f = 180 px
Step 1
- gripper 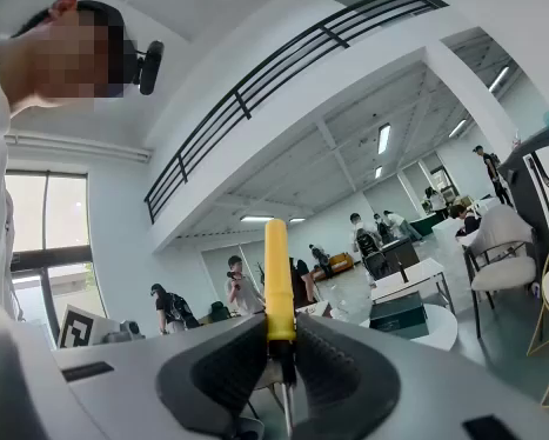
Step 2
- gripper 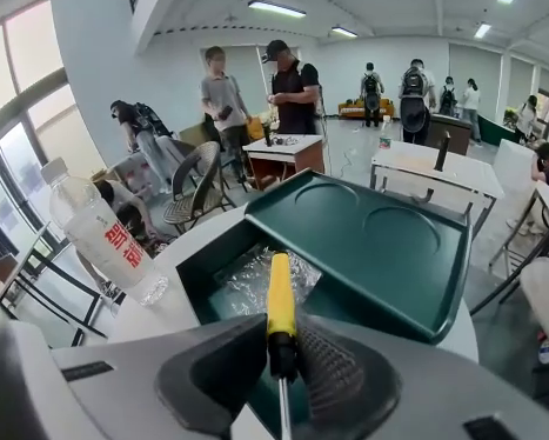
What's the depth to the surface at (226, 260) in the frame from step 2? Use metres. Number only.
0.25
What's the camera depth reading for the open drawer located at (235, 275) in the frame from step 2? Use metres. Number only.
0.23
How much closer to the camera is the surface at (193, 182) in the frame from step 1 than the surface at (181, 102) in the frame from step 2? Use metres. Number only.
0.42
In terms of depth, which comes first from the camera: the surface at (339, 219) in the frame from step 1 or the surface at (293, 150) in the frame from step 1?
surface at (293, 150) in the frame from step 1
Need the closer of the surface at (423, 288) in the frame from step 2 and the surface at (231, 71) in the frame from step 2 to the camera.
surface at (423, 288) in the frame from step 2
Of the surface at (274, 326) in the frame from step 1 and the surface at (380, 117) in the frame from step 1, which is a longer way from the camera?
surface at (380, 117) in the frame from step 1
